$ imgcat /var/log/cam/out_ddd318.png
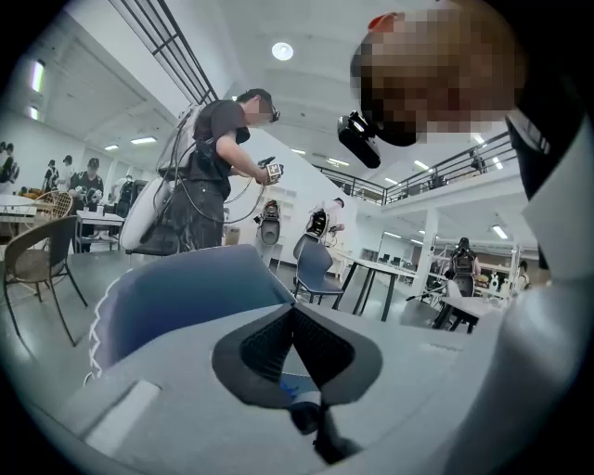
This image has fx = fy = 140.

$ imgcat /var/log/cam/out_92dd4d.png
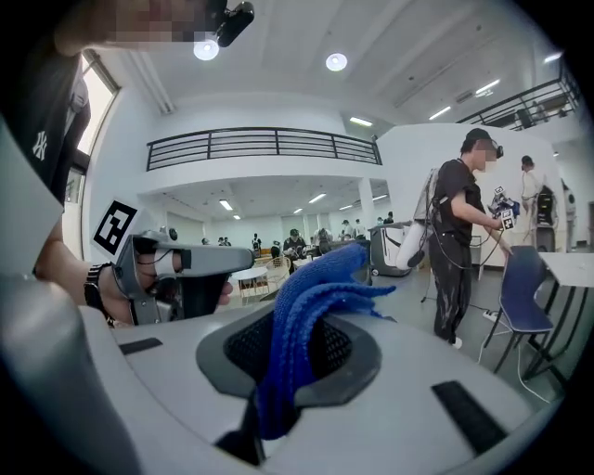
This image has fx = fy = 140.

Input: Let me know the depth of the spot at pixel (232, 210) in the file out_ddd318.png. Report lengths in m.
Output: 3.31
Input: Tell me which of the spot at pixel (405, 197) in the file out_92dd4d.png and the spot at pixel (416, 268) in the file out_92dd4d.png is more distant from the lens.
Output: spot at pixel (405, 197) in the file out_92dd4d.png
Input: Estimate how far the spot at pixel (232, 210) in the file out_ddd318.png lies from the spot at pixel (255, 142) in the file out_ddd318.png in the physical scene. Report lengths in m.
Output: 2.02
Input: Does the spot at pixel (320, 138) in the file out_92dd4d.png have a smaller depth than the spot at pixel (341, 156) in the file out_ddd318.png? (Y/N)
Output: Y
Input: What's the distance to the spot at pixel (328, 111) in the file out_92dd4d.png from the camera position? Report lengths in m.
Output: 3.29
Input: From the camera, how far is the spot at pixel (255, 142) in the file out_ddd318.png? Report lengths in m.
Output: 3.40
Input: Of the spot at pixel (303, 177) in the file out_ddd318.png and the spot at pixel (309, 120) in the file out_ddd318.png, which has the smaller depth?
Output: spot at pixel (303, 177) in the file out_ddd318.png
